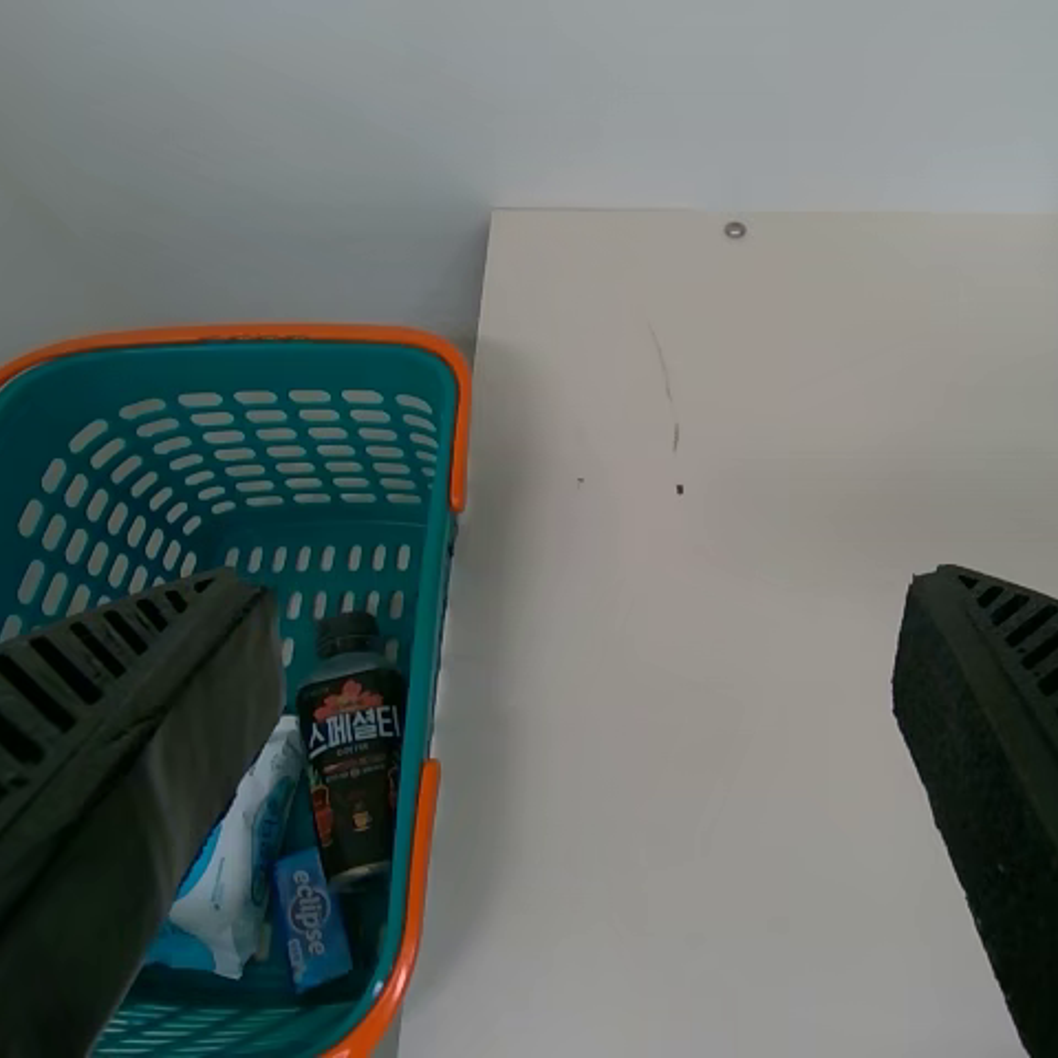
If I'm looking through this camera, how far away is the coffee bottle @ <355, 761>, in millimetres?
roughly 499 millimetres
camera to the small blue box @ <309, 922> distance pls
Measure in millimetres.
roughly 501 millimetres
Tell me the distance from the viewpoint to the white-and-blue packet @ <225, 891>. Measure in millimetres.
roughly 484 millimetres
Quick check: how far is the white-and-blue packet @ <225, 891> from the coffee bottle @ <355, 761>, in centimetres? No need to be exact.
roughly 10 centimetres
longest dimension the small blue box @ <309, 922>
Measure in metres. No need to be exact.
roughly 0.08 metres
